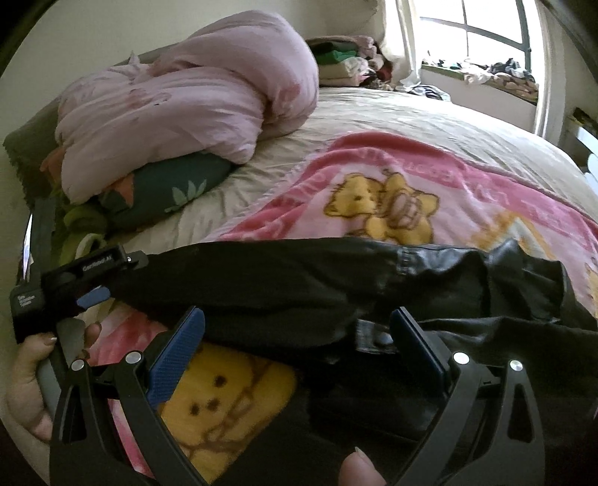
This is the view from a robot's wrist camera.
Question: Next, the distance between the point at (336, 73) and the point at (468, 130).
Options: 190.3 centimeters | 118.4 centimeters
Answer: 118.4 centimeters

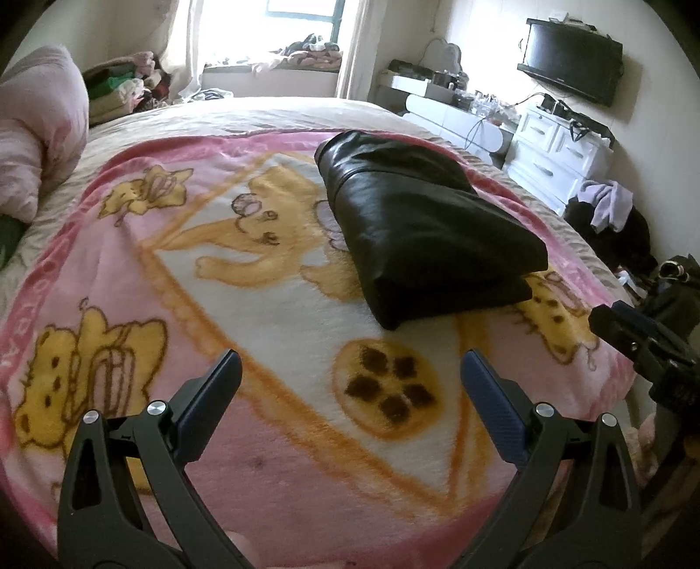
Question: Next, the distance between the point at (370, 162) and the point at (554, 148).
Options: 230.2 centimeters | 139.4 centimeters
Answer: 139.4 centimeters

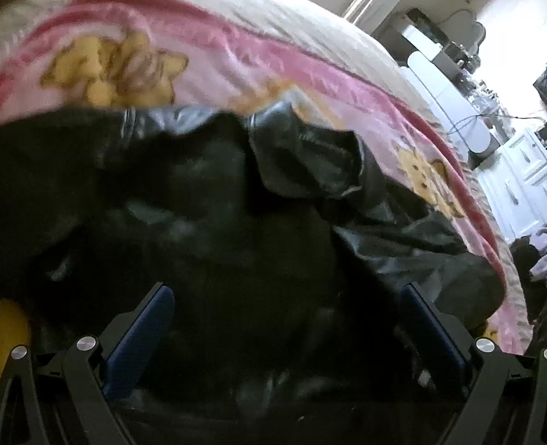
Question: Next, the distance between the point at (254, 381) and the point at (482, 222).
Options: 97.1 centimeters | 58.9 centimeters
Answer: 58.9 centimeters

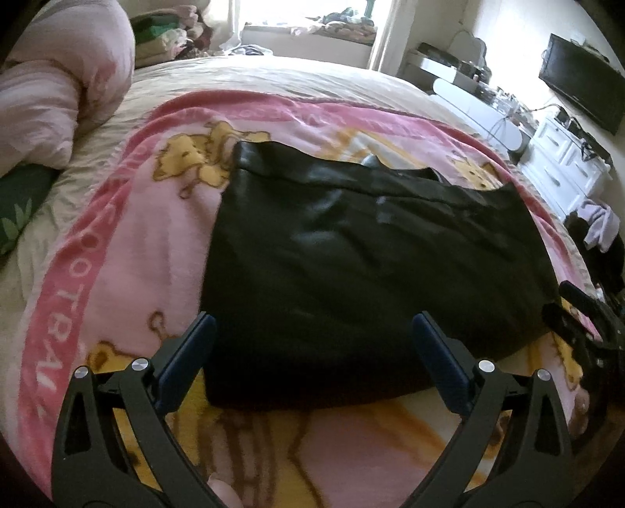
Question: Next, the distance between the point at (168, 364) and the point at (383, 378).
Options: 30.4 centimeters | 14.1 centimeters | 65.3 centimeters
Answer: 14.1 centimeters

